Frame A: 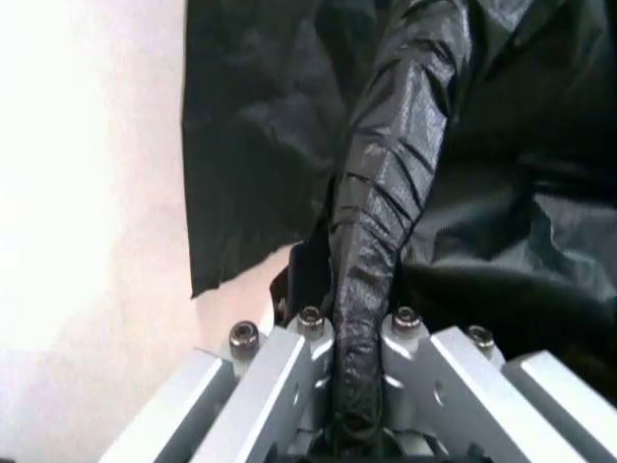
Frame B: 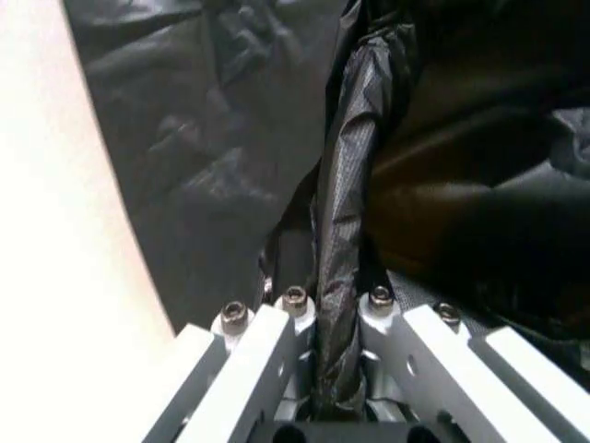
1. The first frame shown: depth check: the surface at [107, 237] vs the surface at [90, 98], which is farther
The surface at [107, 237].
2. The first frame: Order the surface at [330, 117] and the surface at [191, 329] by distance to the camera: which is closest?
The surface at [330, 117].
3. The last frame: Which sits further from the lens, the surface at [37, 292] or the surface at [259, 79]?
The surface at [259, 79].
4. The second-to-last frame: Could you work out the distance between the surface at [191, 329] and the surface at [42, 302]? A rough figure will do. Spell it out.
Fourteen centimetres.
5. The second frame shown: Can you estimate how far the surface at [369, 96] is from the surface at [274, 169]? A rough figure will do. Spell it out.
Twenty-two centimetres.
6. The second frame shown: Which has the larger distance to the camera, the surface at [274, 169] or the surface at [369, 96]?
The surface at [274, 169].
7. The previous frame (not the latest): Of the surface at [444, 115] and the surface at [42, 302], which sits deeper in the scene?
The surface at [42, 302].
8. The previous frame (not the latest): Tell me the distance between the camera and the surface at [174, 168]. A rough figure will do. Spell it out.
Twenty-nine centimetres.
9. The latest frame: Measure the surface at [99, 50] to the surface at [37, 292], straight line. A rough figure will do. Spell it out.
Fifteen centimetres.
